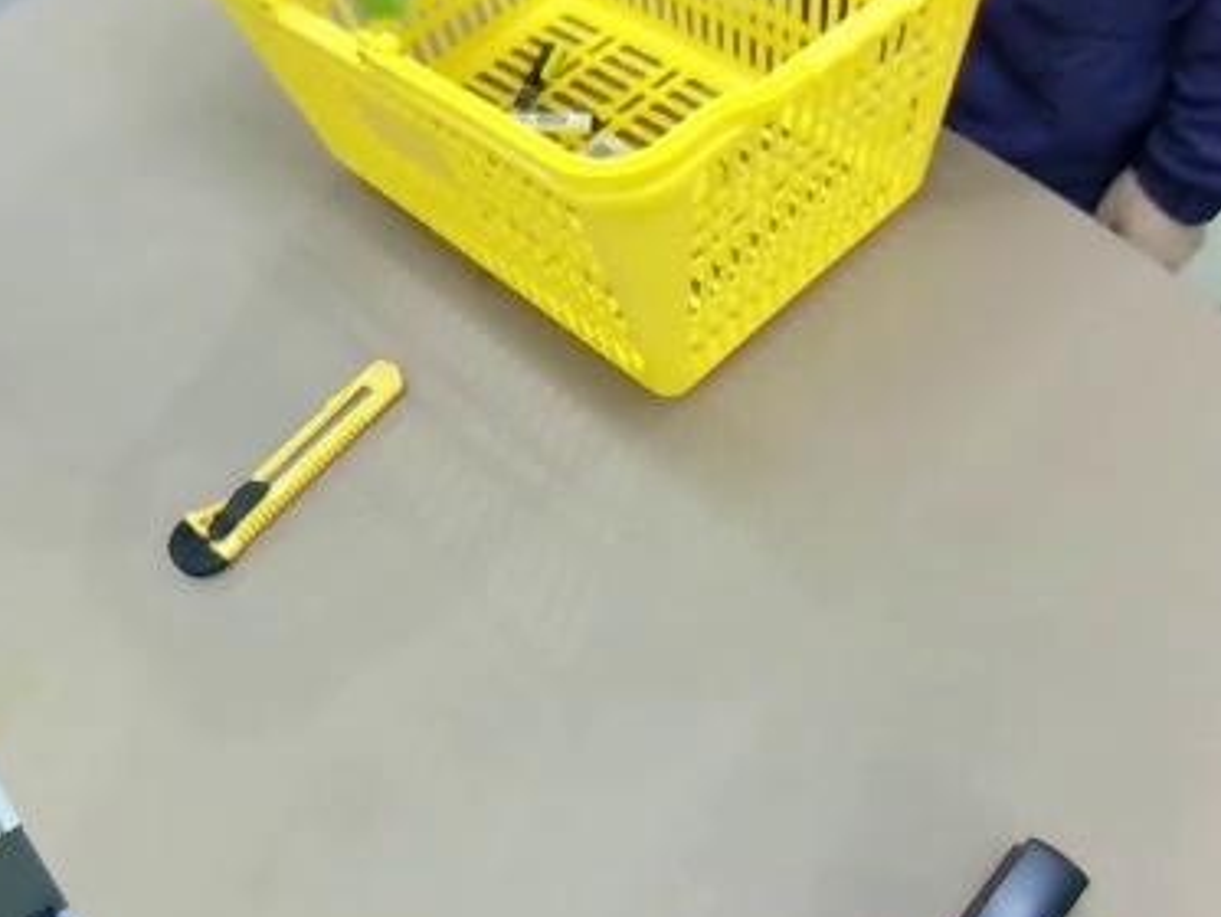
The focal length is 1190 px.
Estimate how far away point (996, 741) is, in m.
0.458
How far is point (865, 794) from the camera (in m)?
0.461
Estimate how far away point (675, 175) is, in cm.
37.1
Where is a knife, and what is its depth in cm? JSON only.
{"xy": [286, 466], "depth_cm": 56.9}
